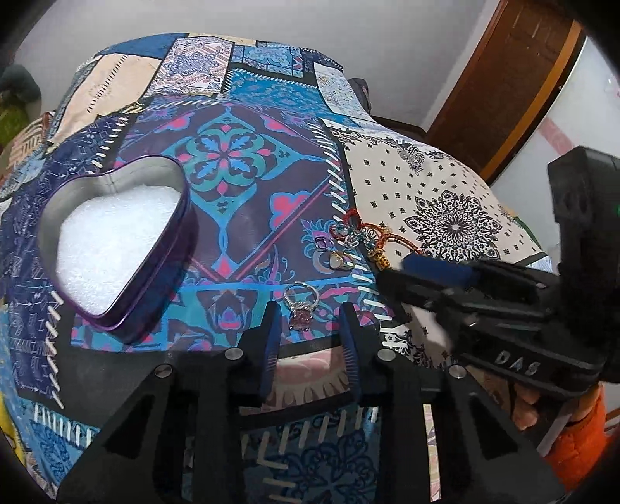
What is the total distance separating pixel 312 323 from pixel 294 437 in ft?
0.21

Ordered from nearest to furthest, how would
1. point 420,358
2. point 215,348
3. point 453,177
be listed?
point 215,348 → point 420,358 → point 453,177

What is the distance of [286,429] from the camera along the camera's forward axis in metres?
0.09

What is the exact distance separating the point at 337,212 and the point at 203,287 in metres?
0.11

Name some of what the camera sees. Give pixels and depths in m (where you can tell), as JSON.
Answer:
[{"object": "purple heart-shaped tin", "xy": [112, 248], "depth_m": 0.084}, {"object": "gold ring", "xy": [341, 261]}, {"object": "patchwork bedspread", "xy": [240, 163], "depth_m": 0.159}, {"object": "wooden door", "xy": [504, 78]}, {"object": "pink stone", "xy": [300, 314], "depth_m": 0.128}]

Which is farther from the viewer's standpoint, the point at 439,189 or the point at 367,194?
the point at 439,189

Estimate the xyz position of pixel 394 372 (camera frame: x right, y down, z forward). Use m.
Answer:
(0.027, 0.039, 0.066)

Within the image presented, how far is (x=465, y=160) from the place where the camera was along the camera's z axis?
1454 millimetres

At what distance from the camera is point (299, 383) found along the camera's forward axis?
4.04 inches

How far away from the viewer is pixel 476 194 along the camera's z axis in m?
0.22

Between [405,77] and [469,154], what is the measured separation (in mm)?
754

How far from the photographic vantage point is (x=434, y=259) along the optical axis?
151 mm

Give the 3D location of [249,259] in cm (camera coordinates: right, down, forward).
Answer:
(-3.5, 0.5, 13.4)

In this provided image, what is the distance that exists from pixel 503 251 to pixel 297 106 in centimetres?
41.0

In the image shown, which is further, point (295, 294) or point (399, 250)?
point (399, 250)

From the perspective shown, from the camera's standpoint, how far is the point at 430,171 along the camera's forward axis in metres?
0.25

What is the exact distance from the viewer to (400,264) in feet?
0.57

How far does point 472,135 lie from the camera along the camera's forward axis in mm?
1346
